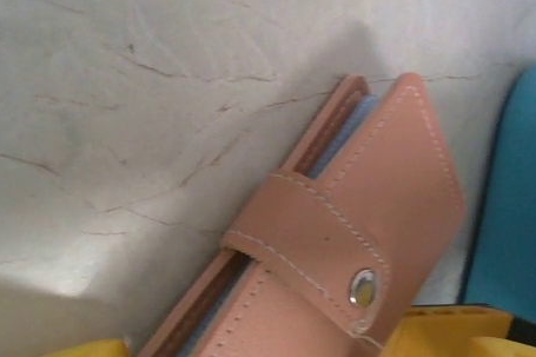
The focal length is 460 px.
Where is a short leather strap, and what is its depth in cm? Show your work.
Pixel: (291, 227)
Edge pixels: (292, 287), (343, 214)
Size in the image = sqrt((343 - 292)^2 + (287 - 214)^2) = 89 px
Physical size ≈ 2.1 cm
Distance from the camera = focal length * physical size / size in the image = 460 * 2.1 / 89 = 10.9 cm
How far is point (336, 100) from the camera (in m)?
0.125
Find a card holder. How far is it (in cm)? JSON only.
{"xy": [265, 349], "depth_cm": 10.4}
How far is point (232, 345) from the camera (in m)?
0.098
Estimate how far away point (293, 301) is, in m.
0.107
